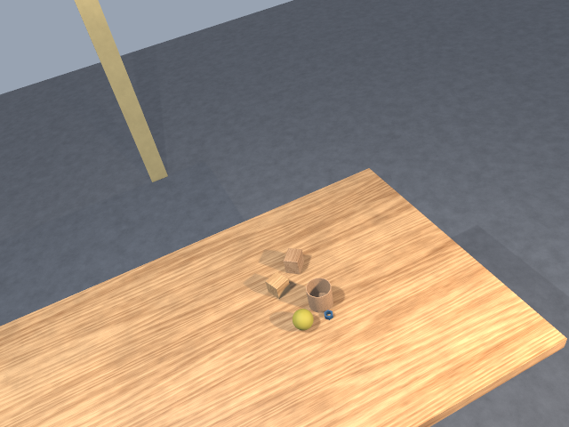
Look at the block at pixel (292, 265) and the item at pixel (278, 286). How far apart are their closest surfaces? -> 1.0 in.
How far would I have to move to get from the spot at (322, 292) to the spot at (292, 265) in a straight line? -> 3.3 in.
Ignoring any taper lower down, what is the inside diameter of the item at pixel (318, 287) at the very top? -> 1.8 in.
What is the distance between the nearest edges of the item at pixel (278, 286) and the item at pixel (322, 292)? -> 1.9 in.
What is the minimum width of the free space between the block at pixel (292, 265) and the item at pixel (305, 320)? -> 4.3 in.
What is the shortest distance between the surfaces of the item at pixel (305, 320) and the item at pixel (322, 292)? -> 0.7 in.
